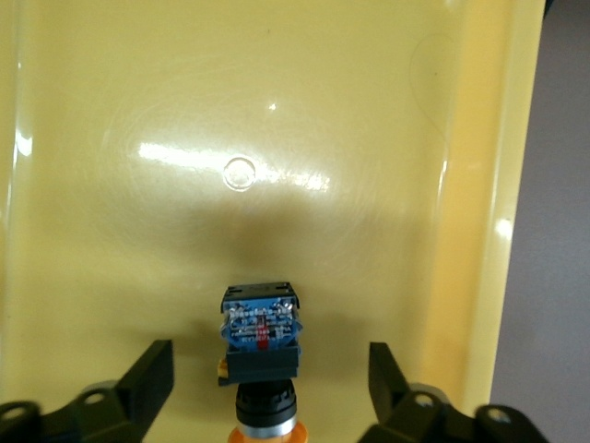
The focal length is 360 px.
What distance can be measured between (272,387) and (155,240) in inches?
3.60

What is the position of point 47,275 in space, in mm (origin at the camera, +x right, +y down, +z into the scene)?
(-123, 26, 174)

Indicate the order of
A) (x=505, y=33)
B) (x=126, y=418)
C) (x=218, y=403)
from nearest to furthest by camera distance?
(x=126, y=418)
(x=505, y=33)
(x=218, y=403)

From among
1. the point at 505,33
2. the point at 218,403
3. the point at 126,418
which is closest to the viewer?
the point at 126,418

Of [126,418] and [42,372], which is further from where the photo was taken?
[42,372]

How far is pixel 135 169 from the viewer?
0.575 feet

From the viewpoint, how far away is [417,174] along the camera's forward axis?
192mm

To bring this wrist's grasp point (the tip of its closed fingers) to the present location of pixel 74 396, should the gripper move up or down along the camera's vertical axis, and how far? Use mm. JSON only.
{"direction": "down", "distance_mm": 28}

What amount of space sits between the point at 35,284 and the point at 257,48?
160mm

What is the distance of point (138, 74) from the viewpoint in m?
0.173

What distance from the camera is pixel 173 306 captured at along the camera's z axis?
0.182 metres

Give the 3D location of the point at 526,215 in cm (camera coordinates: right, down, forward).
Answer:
(13.2, -0.4, 20.3)

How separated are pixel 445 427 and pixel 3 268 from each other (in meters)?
0.199

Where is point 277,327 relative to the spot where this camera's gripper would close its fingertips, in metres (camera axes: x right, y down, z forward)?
(0.002, -0.012, -0.002)

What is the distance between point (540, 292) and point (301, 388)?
0.490ft

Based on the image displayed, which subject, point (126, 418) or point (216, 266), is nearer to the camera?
point (126, 418)

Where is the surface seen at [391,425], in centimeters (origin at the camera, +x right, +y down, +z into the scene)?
(2.4, 5.2, 9.1)

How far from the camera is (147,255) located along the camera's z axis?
7.04 inches

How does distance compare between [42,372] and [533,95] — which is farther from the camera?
[533,95]

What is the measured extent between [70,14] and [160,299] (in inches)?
5.64

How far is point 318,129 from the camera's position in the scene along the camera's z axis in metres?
0.184

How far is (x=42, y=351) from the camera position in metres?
0.176

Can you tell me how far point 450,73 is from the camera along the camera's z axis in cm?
19.0

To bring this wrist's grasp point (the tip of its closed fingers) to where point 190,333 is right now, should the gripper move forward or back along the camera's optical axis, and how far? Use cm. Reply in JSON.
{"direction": "forward", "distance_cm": 2.1}

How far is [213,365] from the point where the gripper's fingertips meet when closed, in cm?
4.4

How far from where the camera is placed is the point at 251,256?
0.607 ft

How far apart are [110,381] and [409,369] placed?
0.513ft
